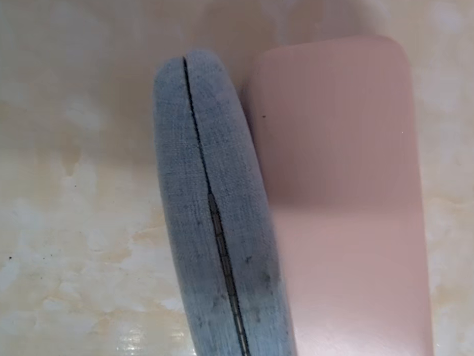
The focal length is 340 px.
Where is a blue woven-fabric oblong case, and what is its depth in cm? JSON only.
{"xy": [211, 186], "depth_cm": 10.1}
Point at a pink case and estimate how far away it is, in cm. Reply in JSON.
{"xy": [330, 93], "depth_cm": 12.8}
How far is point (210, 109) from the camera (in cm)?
9.9
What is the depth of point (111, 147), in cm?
15.0
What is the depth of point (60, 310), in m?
0.160
